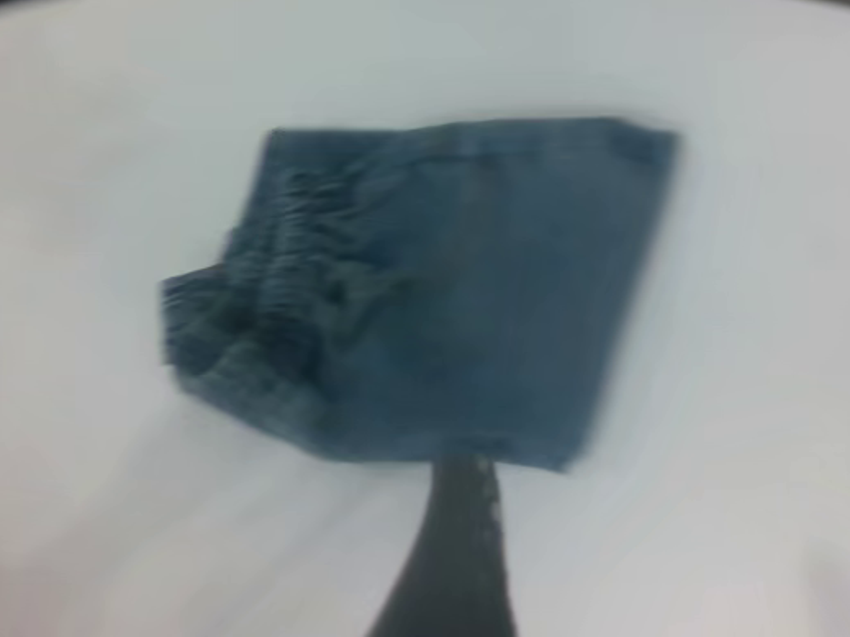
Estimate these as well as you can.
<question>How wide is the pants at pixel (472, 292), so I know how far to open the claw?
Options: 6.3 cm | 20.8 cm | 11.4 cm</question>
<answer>20.8 cm</answer>
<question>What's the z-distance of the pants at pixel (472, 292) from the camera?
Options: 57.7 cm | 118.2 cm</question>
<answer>57.7 cm</answer>
